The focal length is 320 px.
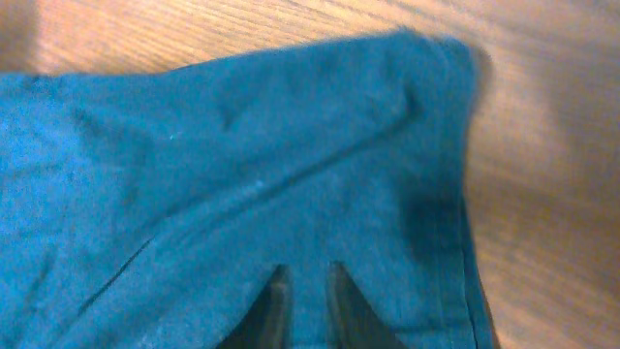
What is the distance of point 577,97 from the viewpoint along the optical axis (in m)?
0.17

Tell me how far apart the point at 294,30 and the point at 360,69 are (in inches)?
2.45

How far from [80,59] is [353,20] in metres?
0.24

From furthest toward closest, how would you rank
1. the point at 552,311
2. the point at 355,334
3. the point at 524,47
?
the point at 524,47 > the point at 552,311 > the point at 355,334

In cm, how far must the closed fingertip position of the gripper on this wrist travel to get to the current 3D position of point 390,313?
9.2

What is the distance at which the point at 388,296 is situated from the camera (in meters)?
0.17

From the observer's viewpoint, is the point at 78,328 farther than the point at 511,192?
Yes

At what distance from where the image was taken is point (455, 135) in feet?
0.59

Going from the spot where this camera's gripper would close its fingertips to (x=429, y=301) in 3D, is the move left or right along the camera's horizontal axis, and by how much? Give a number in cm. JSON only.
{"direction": "right", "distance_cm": 6.4}

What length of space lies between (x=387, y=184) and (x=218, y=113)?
12.8 centimetres

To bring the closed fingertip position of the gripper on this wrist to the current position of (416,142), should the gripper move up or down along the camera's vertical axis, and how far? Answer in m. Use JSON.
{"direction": "up", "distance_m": 0.052}

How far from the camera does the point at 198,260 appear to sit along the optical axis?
0.20 m

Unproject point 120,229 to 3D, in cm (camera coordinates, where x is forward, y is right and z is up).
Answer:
(22.4, -13.4, -4.0)

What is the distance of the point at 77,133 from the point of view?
0.836 feet

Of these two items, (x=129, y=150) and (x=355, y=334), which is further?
(x=129, y=150)

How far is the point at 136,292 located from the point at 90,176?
10.0 cm

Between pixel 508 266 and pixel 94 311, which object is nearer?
pixel 508 266

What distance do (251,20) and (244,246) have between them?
0.17 metres

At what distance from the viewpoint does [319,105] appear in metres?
0.20

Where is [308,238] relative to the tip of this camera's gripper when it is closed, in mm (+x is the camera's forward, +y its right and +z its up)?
(93, 1, -4)

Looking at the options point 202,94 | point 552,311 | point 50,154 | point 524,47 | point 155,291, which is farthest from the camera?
point 50,154

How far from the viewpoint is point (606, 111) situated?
16.3cm

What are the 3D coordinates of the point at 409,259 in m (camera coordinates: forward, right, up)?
(0.170, 0.056, -0.047)

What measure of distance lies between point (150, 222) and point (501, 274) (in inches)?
8.59

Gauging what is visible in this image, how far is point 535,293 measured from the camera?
0.502 feet

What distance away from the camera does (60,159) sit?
25.6 cm

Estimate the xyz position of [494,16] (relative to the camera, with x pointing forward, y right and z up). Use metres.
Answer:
(0.191, 0.115, 0.096)
